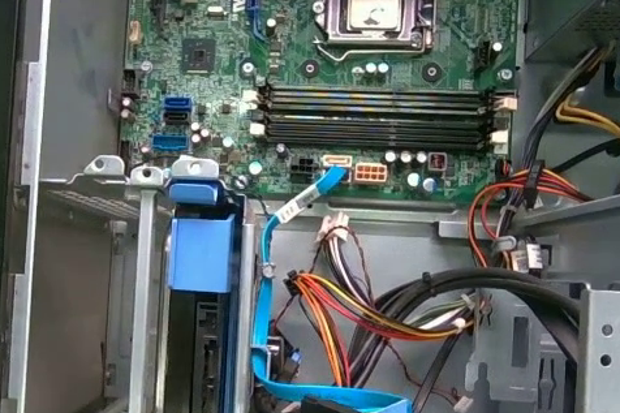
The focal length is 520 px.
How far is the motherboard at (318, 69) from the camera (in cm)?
33.0
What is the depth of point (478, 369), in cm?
27.6
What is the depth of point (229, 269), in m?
0.193
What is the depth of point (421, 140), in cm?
31.6
